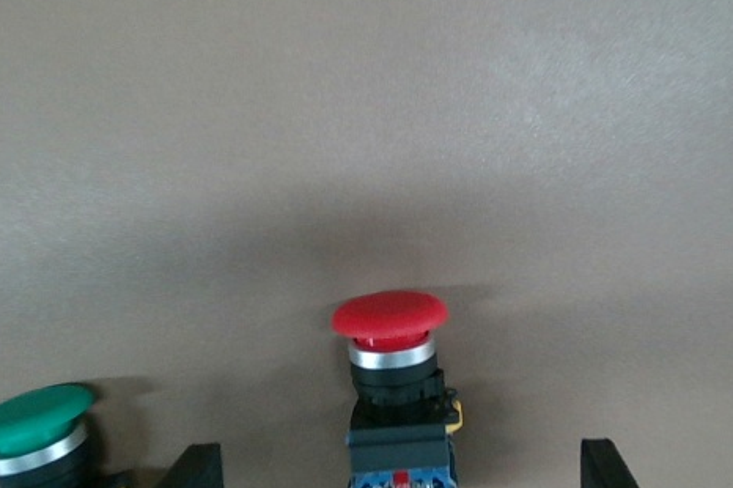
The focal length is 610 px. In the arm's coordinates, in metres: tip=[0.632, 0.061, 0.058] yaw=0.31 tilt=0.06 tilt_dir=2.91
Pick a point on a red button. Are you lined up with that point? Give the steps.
Red button: at (387, 321)
Where the gripper would land: (413, 403)
Gap right in the image ≈ -0.007 m
Gap up in the image ≈ 0.027 m
Image right, in the arm's axes = (cos(yaw), sin(yaw)) = (cos(0.31), sin(0.31)) = (0.952, 0.305)
Image up, in the arm's axes = (-sin(yaw), cos(yaw)) = (-0.305, 0.952)
Move = gap right × image right + gap up × image up = -0.007 × (0.952, 0.305) + 0.027 × (-0.305, 0.952) = (-0.015, 0.024) m
New position = tip + move = (0.632, 0.061) + (-0.015, 0.024) = (0.617, 0.085) m
Distance to move = √((-0.015)² + 0.024²) = 0.028 m
Lined up (within 0.02 m)? 0.028 ≥ 0.02, so no
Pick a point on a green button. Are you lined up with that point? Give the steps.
Green button: at (38, 417)
Where the gripper would land: (413, 403)
Gap right in the image ≈ -0.126 m
Gap up in the image ≈ -0.005 m
Image right, in the arm's axes = (cos(yaw), sin(yaw)) = (cos(0.31), sin(0.31)) = (0.952, 0.305)
Image up, in the arm's axes = (-sin(yaw), cos(yaw)) = (-0.305, 0.952)
Move = gap right × image right + gap up × image up = -0.126 × (0.952, 0.305) + (-0.005) × (-0.305, 0.952) = (-0.118, -0.043) m
New position = tip + move = (0.632, 0.061) + (-0.118, -0.043) = (0.514, 0.018) m
Distance to move = √((-0.118)² + (-0.043)²) = 0.126 m
Lined up (within 0.02 m)? 0.126 ≥ 0.02, so no
